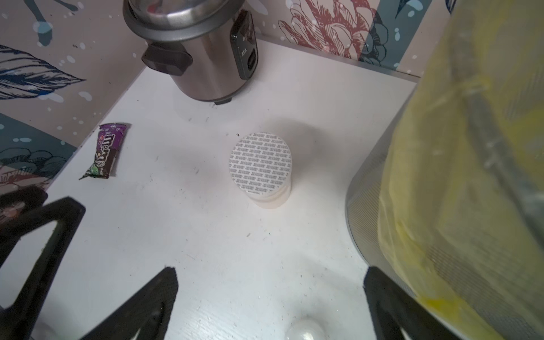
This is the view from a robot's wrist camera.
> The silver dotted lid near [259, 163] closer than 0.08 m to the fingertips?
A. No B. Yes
A
